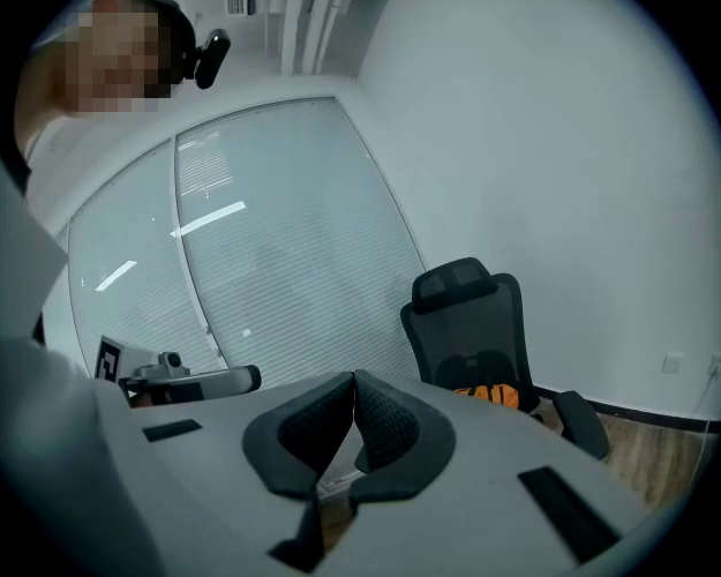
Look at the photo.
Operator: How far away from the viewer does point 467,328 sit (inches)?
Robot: approx. 25.8 in
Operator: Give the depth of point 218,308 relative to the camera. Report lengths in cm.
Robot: approx. 61.9 cm
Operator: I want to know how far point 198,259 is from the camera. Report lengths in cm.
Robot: approx. 60.0 cm
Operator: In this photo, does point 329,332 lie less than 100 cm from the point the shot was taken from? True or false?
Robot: true
